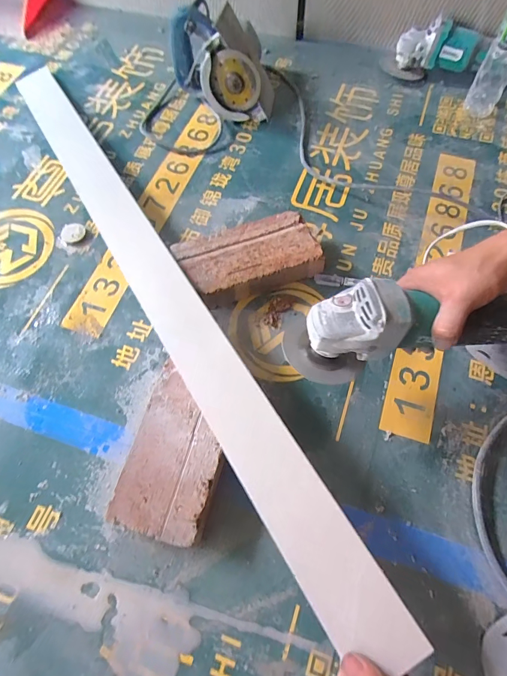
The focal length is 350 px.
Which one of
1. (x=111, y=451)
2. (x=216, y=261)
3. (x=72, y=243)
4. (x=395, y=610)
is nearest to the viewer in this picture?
(x=395, y=610)

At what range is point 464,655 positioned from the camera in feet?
1.153

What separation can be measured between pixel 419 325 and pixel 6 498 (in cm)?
53.6

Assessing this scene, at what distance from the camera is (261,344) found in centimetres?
52.7

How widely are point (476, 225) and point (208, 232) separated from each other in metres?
0.424

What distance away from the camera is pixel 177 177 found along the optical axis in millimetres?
680

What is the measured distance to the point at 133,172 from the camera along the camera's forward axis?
27.27 inches

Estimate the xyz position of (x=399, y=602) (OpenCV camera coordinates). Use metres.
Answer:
(0.137, 0.248, 0.311)

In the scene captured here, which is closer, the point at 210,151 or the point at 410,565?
the point at 410,565

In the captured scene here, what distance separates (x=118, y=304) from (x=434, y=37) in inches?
31.03

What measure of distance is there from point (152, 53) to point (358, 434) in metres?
0.931

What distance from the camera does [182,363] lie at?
453 millimetres

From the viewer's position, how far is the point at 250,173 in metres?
0.678

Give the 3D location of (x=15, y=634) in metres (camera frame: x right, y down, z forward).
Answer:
(-0.265, 0.332, 0.384)

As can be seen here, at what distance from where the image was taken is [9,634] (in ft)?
1.262

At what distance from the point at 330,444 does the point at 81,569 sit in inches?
13.22

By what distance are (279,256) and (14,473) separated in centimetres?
46.9

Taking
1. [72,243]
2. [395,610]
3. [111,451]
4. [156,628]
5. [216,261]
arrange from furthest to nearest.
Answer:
[72,243] > [216,261] > [111,451] > [156,628] > [395,610]

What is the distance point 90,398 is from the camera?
0.501 metres

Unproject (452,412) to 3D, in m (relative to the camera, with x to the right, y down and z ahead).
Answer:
(0.272, 0.103, 0.467)

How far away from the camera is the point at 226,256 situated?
1.785 feet

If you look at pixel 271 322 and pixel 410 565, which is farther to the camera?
pixel 271 322

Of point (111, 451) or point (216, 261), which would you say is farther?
point (216, 261)
